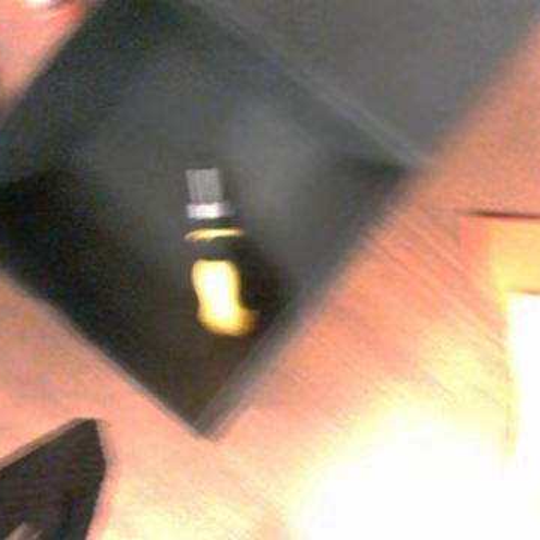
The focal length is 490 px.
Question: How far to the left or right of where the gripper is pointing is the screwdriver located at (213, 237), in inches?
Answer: It's 3.3 in to the left.

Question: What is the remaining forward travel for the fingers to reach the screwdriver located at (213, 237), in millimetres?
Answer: 240 mm along the approach axis.

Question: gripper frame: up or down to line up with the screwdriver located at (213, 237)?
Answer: Go down.

